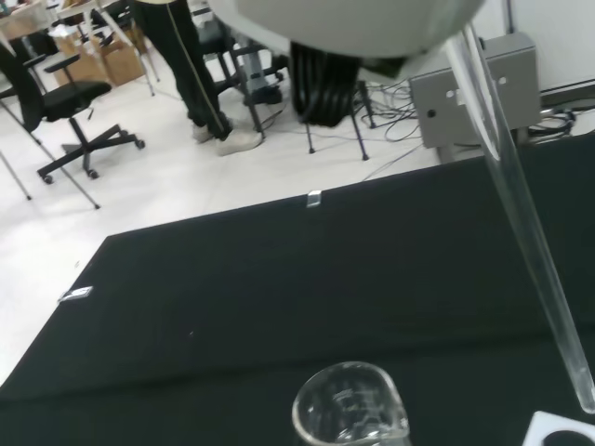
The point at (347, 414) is 1.9 in above the table.
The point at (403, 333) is 0.0 in above the table.
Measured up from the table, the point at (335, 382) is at 3.1 in.
